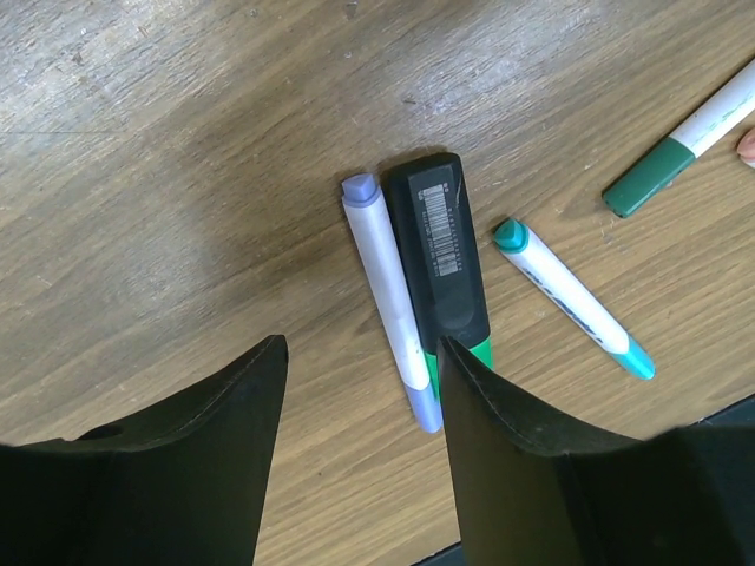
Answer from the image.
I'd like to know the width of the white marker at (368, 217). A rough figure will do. Approx. 1 centimeter
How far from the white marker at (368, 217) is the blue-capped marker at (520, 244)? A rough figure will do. Approx. 6 centimeters
